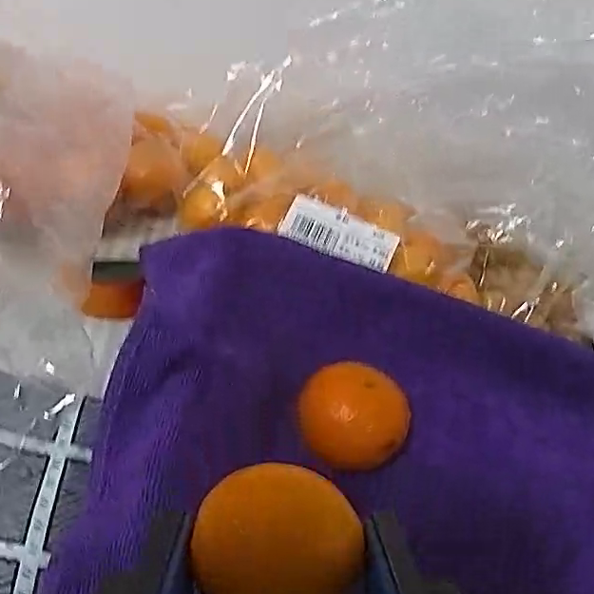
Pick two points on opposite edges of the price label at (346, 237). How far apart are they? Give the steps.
True span ≈ 5.7 cm
Endpoints: (287, 212), (393, 257)
Apparent span = √((393 - 287)² + (257 - 212)²) = 115 px
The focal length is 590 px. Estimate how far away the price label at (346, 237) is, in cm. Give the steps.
Distance from the camera = focal length · true span / apparent span = 590 · 5.7 / 115 = 29.2 cm
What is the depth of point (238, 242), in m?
0.233
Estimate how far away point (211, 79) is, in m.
0.313
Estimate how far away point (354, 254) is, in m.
0.279
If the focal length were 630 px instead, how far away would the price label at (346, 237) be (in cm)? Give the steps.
Distance from the camera = focal length · true span / apparent span = 630 · 5.7 / 115 = 31.2 cm
